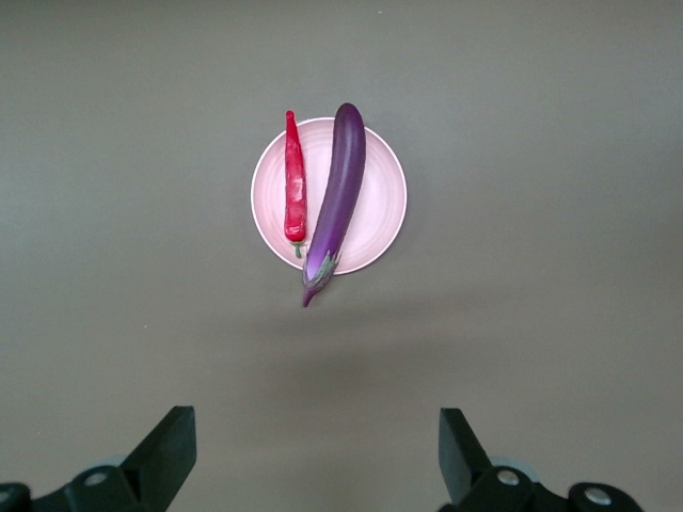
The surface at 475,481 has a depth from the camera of 11.0 centimeters.
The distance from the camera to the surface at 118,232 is 55.8 centimeters.
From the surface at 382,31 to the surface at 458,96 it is 12.7 centimeters.
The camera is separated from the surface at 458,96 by 52.8 centimeters.
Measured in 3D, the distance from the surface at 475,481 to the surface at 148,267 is 54.7 centimeters.
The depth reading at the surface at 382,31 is 52.2 centimeters.
